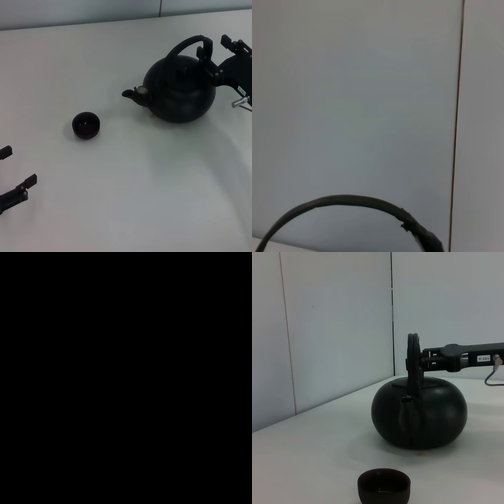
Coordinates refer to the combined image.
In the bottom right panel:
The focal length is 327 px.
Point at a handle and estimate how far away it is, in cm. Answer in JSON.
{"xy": [412, 354], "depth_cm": 43.0}
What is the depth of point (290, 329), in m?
0.640
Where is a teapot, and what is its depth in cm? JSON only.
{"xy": [419, 413], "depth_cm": 41.5}
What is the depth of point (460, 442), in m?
0.471
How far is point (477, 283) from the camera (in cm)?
80.1
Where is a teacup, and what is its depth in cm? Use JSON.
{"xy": [384, 488], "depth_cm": 34.6}
